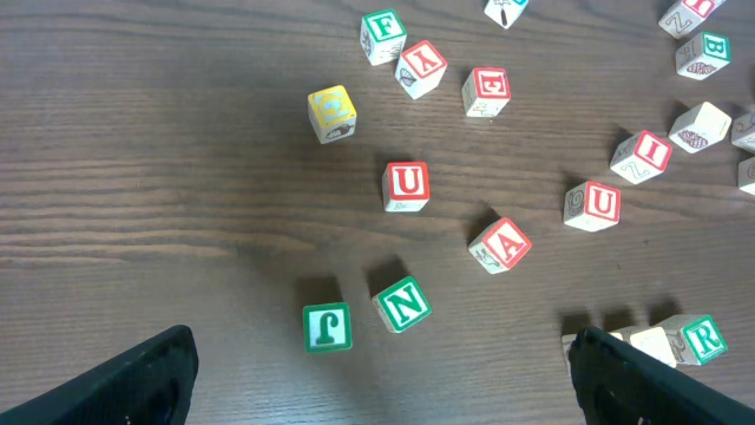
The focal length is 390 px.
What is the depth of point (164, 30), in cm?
33.0
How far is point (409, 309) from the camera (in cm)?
26.2
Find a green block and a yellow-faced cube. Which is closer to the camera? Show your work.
Green block: pixel (326, 316), depth ≈ 25.3 cm
Yellow-faced cube: pixel (332, 106), depth ≈ 29.6 cm
Comparison: 25.3 < 29.6
Answer: green block
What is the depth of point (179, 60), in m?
0.324
